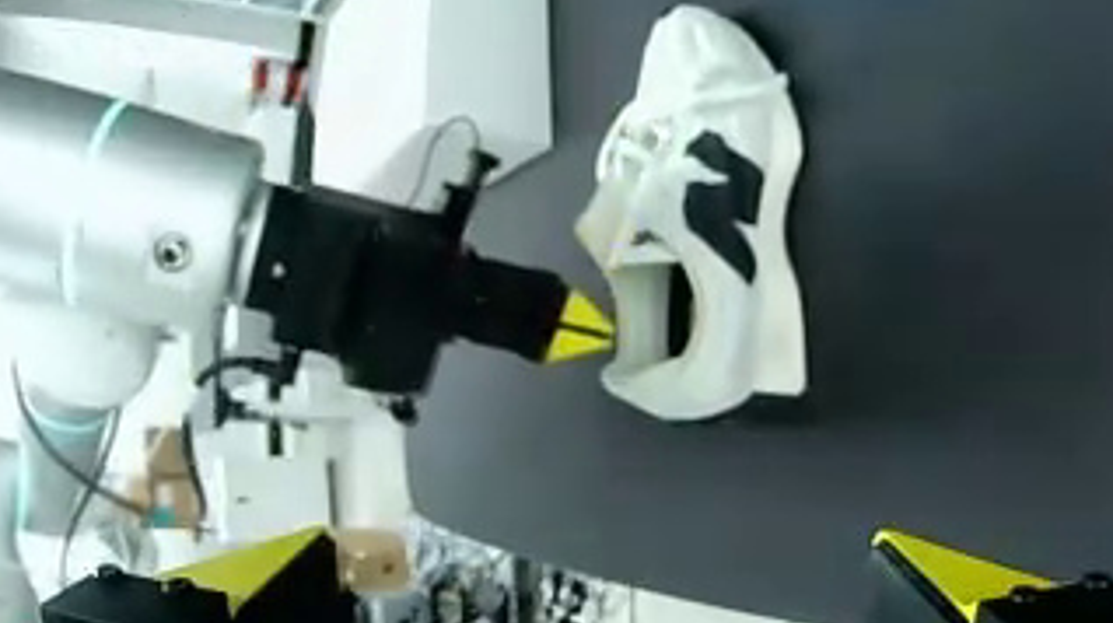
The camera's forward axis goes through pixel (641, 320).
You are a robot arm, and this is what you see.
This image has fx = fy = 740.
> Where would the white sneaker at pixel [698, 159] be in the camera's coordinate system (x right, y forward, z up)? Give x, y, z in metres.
(0.055, 0.454, 0.077)
